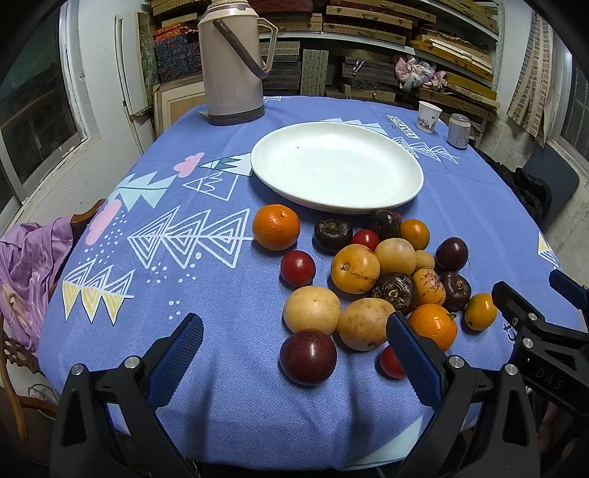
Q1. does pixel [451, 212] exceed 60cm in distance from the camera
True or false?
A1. false

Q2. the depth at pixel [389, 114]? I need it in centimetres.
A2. It's roughly 57.4cm from the lens.

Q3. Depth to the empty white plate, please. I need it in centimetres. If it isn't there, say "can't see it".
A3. The empty white plate sits about 32.7cm away.

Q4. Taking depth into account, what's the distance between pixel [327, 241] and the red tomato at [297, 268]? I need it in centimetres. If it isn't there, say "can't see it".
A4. Somewhere around 4.7cm.

